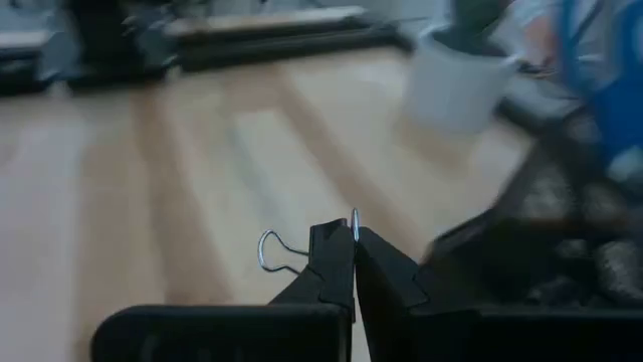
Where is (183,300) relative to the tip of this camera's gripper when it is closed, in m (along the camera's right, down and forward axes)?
(-0.090, 0.049, 0.077)

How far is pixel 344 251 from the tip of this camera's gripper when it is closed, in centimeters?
2.5

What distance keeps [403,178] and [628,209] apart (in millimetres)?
147

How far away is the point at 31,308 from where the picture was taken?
177 millimetres

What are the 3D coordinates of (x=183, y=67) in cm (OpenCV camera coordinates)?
(-15.7, -12.9, 36.8)

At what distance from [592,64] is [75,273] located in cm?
30.0

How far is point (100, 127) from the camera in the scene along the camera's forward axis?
0.983 feet

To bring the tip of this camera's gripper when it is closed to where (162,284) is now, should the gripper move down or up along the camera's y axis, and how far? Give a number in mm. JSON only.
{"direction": "down", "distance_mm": 42}

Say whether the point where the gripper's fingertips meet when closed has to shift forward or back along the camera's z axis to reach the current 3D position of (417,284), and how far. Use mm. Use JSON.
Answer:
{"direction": "back", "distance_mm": 42}

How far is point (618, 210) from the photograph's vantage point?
15.1 centimetres

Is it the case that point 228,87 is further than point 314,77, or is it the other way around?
point 314,77

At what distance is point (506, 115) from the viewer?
350mm

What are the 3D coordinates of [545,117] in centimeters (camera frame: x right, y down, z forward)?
(22.2, -6.5, 32.4)

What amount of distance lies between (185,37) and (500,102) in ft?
1.220

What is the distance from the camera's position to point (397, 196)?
0.851 ft

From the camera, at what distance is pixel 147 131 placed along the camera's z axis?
299mm

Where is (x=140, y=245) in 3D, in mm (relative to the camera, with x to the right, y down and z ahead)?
(-117, 41, 210)

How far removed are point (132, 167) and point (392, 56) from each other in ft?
1.173

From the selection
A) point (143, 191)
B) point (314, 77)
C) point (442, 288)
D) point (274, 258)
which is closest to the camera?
point (442, 288)

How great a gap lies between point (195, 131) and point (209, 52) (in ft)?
0.435

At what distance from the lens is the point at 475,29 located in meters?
0.282

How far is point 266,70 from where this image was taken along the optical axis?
1.323ft

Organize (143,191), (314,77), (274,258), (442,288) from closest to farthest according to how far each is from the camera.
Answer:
(442,288), (274,258), (143,191), (314,77)

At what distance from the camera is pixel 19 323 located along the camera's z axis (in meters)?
0.171

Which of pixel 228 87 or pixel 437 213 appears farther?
pixel 228 87

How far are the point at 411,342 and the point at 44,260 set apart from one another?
23.4 centimetres

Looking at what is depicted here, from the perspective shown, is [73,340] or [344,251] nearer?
[344,251]
